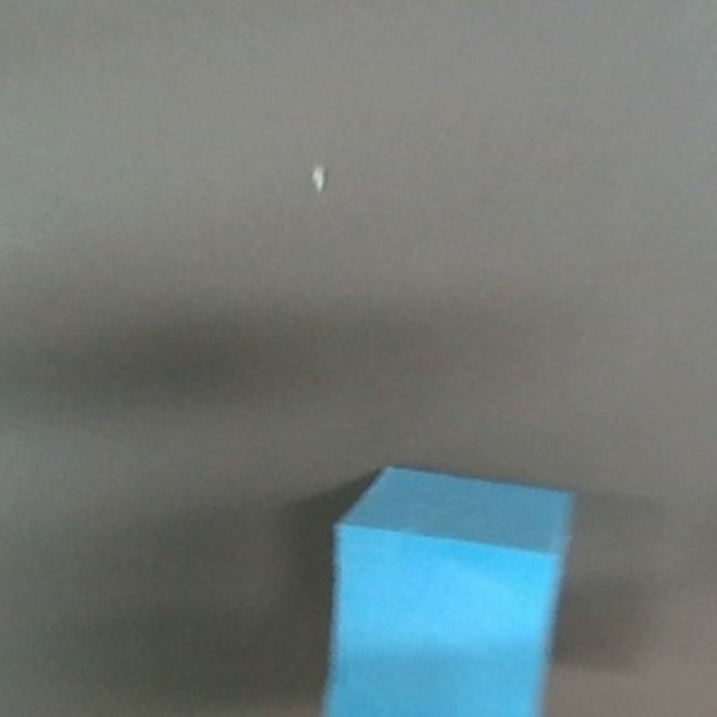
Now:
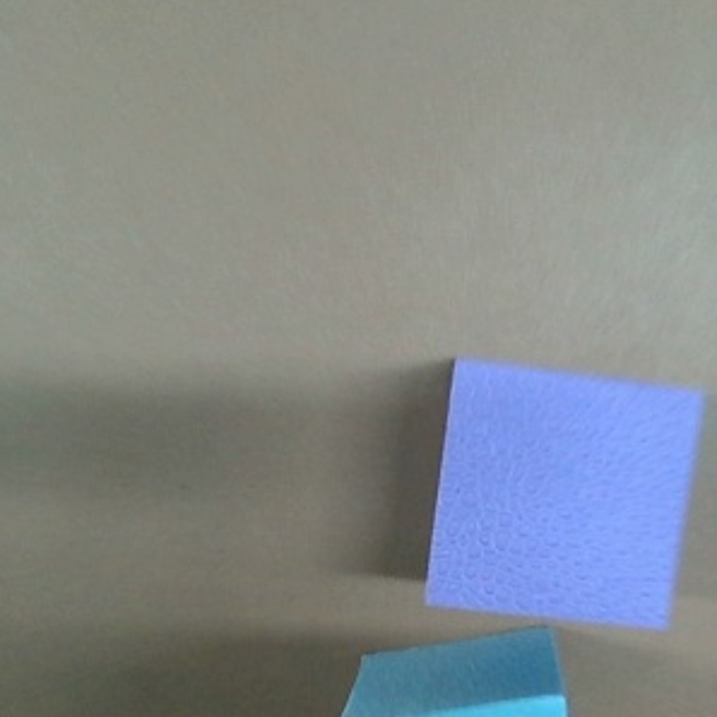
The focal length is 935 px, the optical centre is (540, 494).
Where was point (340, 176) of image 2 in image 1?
out of view
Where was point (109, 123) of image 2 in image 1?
out of view
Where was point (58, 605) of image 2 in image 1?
out of view
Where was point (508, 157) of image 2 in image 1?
out of view
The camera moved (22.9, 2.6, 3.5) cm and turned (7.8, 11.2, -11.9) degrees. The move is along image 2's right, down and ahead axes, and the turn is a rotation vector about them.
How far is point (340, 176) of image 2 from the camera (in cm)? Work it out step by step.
Match in image 1: out of view, so can't triangulate
Estimated depth: about 25.4 cm
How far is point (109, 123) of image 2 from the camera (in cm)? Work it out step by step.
Match in image 1: out of view, so can't triangulate
Estimated depth: about 24.7 cm
